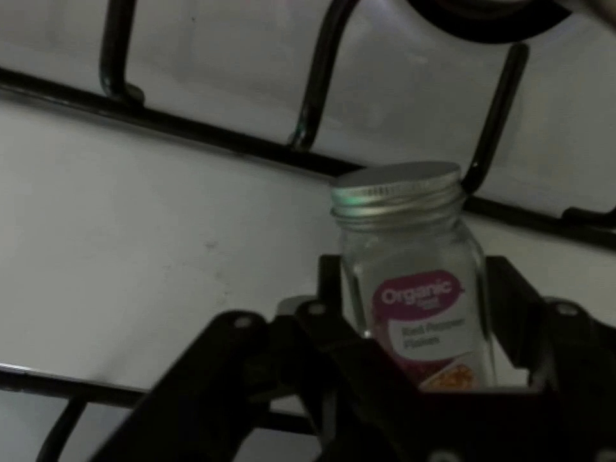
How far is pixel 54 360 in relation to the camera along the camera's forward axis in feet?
0.596

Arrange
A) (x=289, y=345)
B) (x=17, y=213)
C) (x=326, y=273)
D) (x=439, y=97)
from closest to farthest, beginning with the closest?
(x=289, y=345)
(x=326, y=273)
(x=17, y=213)
(x=439, y=97)

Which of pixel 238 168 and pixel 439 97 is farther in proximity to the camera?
pixel 439 97

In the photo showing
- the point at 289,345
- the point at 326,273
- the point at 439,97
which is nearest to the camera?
the point at 289,345

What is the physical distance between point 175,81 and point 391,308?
0.115 m

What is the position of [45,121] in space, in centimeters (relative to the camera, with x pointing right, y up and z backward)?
(-8.8, 3.7, -16.2)

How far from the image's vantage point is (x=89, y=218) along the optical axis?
17.0cm

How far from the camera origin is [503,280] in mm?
144

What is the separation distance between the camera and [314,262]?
17.9cm

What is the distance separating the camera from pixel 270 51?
0.182 m

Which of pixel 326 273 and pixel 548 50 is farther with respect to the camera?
pixel 548 50

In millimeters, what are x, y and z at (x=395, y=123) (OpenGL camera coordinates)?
(35, 43, -189)

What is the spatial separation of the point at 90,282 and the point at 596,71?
21.3 cm

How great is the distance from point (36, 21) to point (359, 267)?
143 millimetres

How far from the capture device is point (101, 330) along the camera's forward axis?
0.180m

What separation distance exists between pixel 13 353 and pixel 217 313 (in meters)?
0.077

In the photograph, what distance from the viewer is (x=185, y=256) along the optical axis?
0.175 meters

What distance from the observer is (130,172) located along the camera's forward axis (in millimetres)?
167

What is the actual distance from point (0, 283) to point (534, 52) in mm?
222

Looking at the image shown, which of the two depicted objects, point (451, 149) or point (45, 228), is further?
point (451, 149)

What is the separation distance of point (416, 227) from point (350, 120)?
0.228ft

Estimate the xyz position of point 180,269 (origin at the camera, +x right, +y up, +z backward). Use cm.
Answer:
(-4.7, -1.4, -17.6)

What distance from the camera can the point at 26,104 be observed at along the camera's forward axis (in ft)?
0.528
